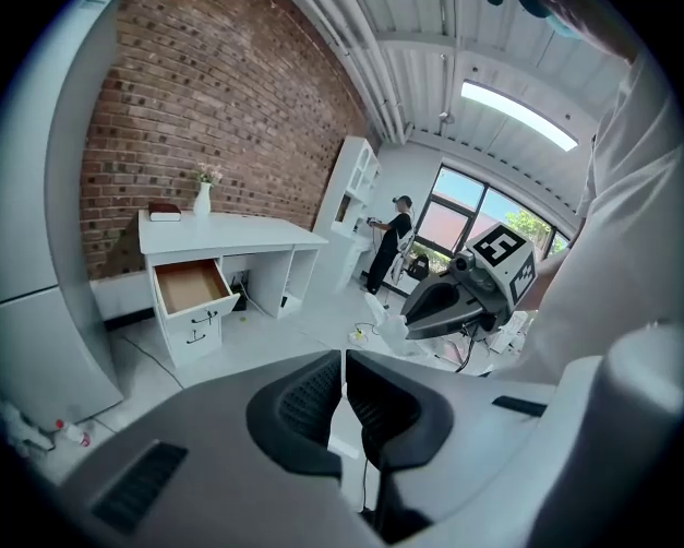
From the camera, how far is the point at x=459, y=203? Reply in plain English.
The range from the camera to the point at x=459, y=203 is 291 centimeters.

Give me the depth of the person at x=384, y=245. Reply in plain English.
The person at x=384, y=245 sits 251 centimeters from the camera.

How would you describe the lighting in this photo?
Bright and evenly lit.

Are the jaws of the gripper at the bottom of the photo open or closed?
Closed, or very nearly so.

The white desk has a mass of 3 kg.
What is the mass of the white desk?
The mass of the white desk is 3 kg.

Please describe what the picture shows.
A wide-angle view from a gripper shows a room with a brick wall, a white desk with an open drawer and a vase of flowers on top, a second gripper bearing a black-and-white marker, and people nearby.

